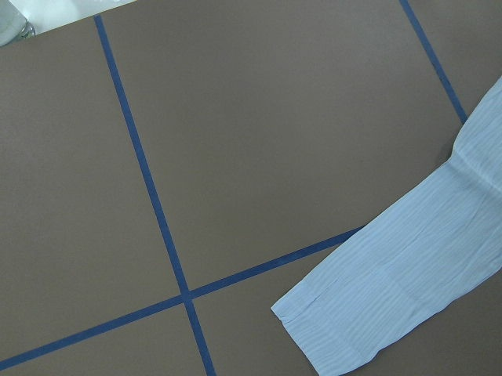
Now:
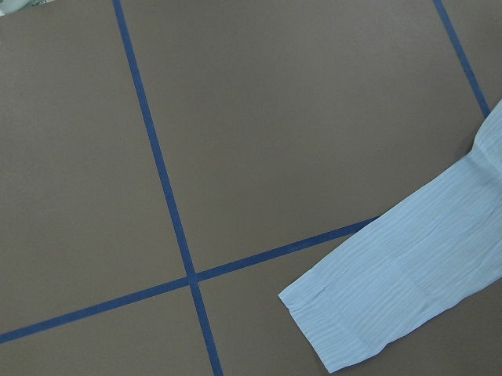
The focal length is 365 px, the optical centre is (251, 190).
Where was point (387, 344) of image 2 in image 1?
[379, 351]
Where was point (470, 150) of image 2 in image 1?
[449, 156]
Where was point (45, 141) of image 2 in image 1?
[38, 169]
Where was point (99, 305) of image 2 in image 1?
[96, 326]
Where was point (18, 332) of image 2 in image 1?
[19, 357]
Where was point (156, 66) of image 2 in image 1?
[142, 91]
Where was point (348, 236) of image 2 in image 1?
[335, 246]
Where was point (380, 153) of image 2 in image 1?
[363, 164]
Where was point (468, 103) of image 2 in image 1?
[445, 110]
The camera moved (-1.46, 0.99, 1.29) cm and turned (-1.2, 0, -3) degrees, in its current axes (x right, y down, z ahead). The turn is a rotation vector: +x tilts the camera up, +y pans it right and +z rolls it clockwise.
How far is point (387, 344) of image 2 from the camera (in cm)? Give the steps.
Match in image 1: (379, 351)
Lens distortion: small
With the camera's turn undone = (379, 351) rotated by (1.2, 0, 3) degrees = (370, 348)
Shift in x = 370 − 387 = -17 px
Pixels from centre = 370 − 251 = 119 px
Depth = (focal length × move right − pixels from centre × move ahead) / shift = (365 × (-1.46) − 119 × 1.29) / (-17) = (-532.9 − 153.51) / (-17) = -686.41 / (-17) = 40.4 cm
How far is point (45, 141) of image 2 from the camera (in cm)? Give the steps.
Match in image 1: (38, 169)
Lens distortion: small
With the camera's turn undone = (38, 169) rotated by (1.2, 0, 3) degrees = (39, 150)
Shift in y = 150 − 141 = 9 px, too small to triangulate
Depth ≈ 44.8 cm
